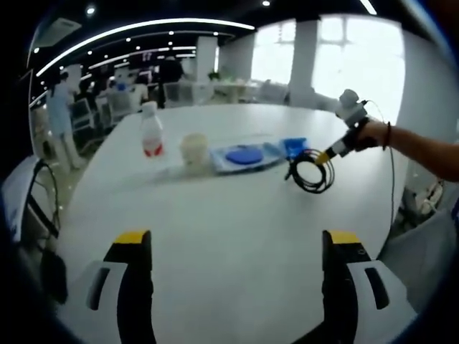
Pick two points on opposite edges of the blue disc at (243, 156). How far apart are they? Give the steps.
True size ≈ 10.6 cm
Edge pixels: (225, 156), (262, 156)
Size in pixels = 262 − 225 = 37 px
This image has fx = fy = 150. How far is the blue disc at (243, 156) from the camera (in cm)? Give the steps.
Distance from the camera = focal length × true size / size in pixels = 150 × 10.6 / 37 = 43.0 cm
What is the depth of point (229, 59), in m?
4.589
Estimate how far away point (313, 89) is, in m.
1.490
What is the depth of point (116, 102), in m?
1.624
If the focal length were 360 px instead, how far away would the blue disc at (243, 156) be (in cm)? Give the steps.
Distance from the camera = focal length × true size / size in pixels = 360 × 10.6 / 37 = 103.1 cm
